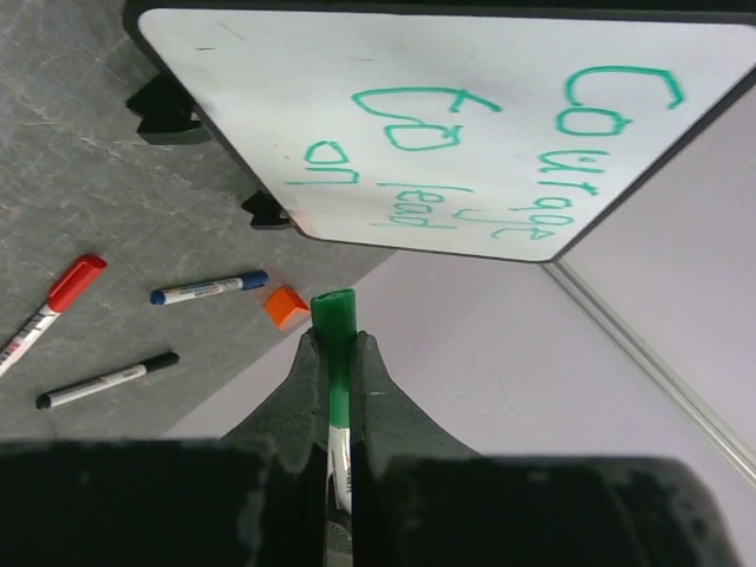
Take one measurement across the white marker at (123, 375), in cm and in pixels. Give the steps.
Real span ≈ 13.7 cm
Opposite edges: (36, 404), (178, 357)
Span in pixels = √((178 - 36)² + (404 - 357)²) = 150 px
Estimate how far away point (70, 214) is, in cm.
26.3
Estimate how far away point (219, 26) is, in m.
0.172
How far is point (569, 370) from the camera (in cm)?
82.8
